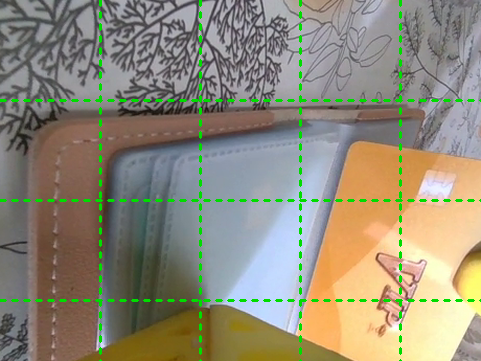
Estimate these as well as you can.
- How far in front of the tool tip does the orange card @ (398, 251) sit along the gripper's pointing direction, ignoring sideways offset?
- about 3.7cm
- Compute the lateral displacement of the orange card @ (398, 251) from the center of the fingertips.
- right by 6.0cm
